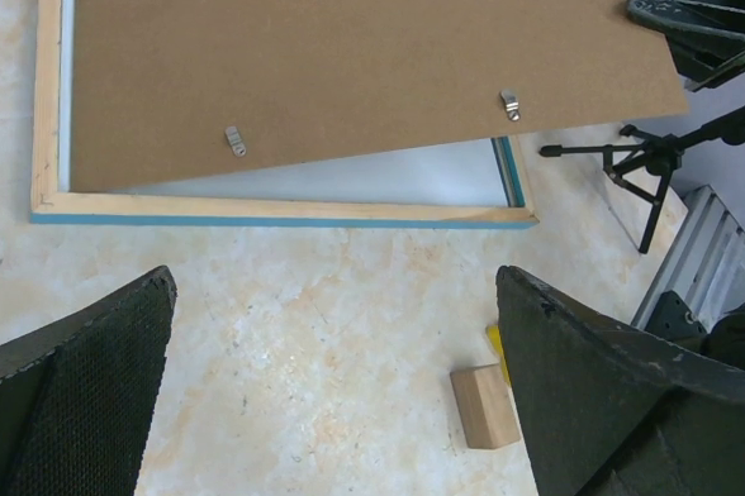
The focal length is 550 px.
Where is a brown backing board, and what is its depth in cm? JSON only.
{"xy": [332, 27], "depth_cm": 37.3}
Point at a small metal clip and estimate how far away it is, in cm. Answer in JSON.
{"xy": [231, 130], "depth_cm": 35.7}
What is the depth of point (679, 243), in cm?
66.4
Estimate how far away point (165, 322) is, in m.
0.14
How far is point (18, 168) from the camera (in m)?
0.35
